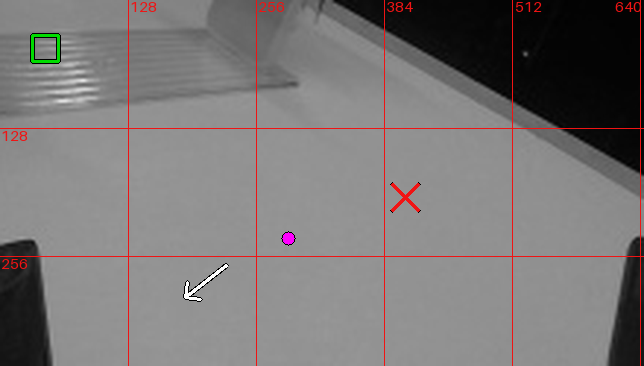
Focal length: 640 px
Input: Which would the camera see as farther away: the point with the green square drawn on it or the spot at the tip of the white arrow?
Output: The point with the green square drawn on it.
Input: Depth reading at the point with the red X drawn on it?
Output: 34.5cm.
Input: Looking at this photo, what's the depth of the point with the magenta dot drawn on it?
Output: 28.3cm.
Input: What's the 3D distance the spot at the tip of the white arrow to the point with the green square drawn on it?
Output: 21.6cm.
